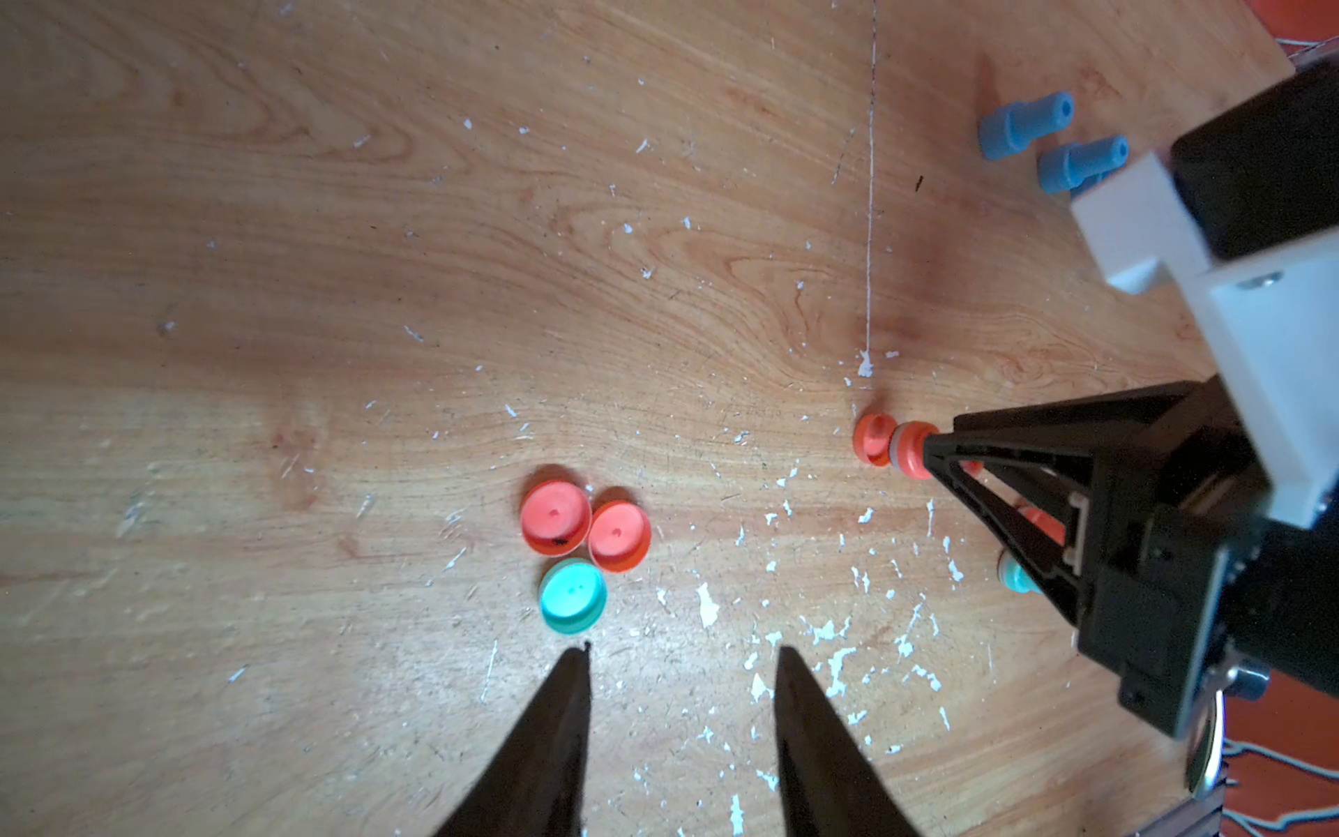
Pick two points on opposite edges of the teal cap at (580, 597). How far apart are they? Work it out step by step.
True size ≈ 2.7 cm
Edge pixels: (538, 597), (607, 597)
Size in the image = 607 − 538 = 69 px
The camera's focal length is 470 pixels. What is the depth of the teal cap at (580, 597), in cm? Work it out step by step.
Depth = focal length × true size / size in the image = 470 × 2.7 / 69 = 18.4 cm
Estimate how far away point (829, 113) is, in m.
0.230
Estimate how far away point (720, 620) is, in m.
0.221
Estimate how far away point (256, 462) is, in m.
0.144
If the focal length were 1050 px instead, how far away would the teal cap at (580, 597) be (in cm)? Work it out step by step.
Depth = focal length × true size / size in the image = 1050 × 2.7 / 69 = 41.1 cm
